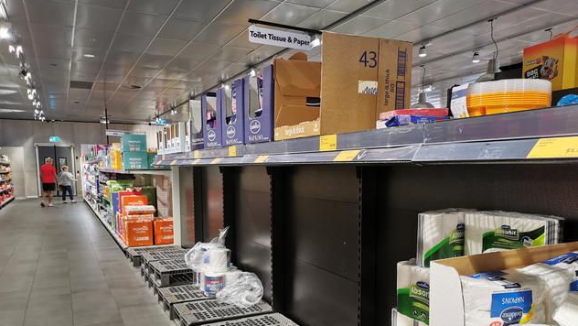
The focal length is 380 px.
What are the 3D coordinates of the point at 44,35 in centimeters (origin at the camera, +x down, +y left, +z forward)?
(-213, 408, 634)

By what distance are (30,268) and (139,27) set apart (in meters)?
3.85

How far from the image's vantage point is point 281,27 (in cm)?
558

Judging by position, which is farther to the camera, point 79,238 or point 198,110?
point 79,238

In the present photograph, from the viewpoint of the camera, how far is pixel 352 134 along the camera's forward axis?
3.77ft

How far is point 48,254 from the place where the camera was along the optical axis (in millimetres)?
5970

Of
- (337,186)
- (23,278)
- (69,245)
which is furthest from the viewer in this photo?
(69,245)

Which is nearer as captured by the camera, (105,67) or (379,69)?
(379,69)

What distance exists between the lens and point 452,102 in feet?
3.65

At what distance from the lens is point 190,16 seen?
18.5ft

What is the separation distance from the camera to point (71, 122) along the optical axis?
18.0 metres

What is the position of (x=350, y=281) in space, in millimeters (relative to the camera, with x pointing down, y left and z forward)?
(570, -297, 1837)

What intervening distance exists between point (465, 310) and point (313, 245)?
151cm

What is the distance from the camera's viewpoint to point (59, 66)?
8.30m

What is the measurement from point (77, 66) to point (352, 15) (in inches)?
241

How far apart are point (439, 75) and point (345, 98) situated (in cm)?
959

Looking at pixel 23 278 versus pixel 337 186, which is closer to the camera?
pixel 337 186

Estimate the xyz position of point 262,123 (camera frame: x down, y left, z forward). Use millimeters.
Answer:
(-189, 124, 1811)

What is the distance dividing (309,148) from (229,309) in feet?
4.87

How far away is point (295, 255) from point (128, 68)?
7.64 m

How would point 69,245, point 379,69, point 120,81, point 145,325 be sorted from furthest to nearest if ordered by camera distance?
point 120,81 > point 69,245 > point 145,325 > point 379,69

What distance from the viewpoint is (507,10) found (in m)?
5.63

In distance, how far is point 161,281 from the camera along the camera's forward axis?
10.4ft
